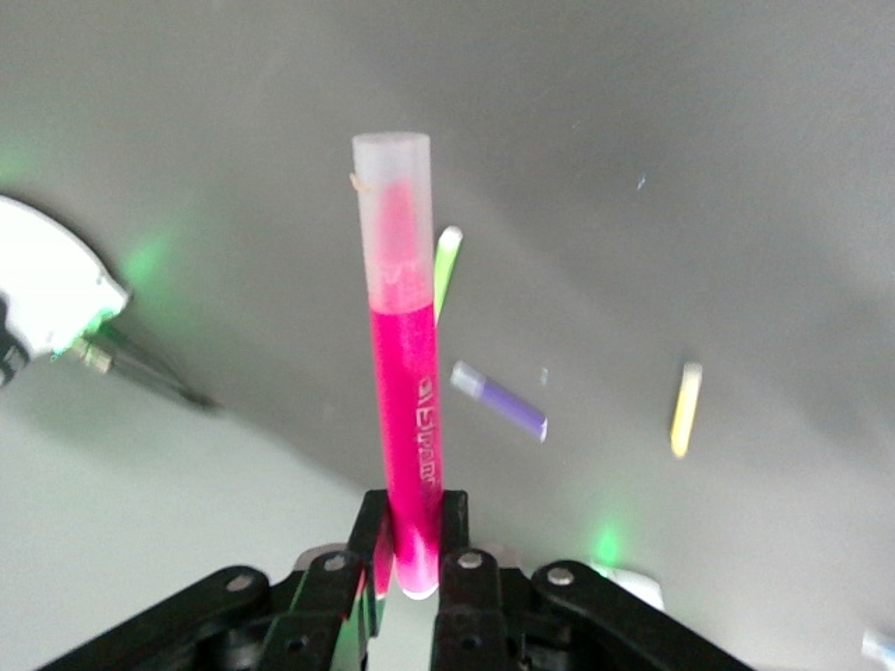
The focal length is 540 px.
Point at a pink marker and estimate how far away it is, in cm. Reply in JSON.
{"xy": [393, 182], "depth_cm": 10.3}
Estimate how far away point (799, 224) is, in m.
0.342
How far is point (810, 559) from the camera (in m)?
0.717
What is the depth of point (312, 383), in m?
0.681
